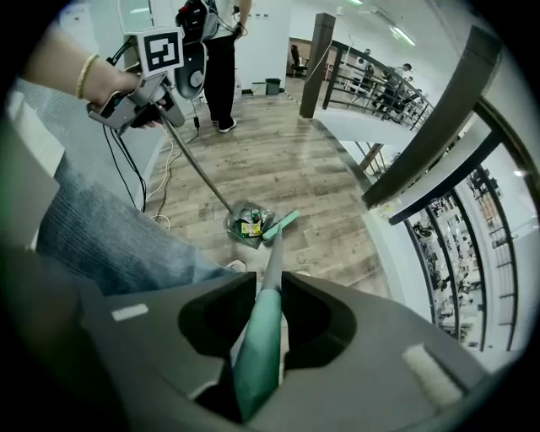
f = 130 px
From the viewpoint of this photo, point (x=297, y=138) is 123.4 centimetres away.
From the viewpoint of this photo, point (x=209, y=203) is 86.2 centimetres away.
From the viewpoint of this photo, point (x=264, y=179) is 96.8 centimetres away.
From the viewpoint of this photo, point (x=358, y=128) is 170.7 centimetres away.
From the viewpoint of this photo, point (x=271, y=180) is 96.3 centimetres away.
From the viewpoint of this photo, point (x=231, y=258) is 70.7 centimetres away.
